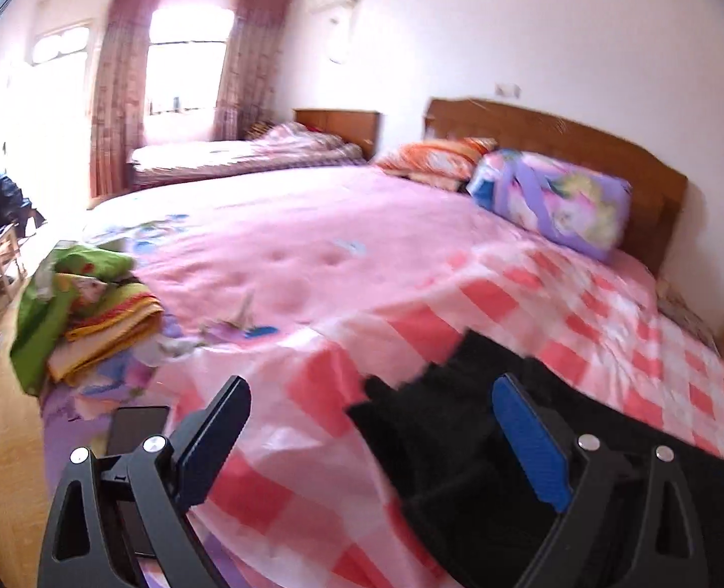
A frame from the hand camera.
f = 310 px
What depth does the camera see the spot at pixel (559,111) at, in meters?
Close to 1.33 m.
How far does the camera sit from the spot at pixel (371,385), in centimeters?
It's roughly 20 cm from the lens.
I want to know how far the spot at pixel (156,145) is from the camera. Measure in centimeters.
That's 268 cm.
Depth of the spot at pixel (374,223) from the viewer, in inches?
That's 32 in.
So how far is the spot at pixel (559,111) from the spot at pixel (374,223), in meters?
approx 1.55 m
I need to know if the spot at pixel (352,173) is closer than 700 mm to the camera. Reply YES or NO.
NO
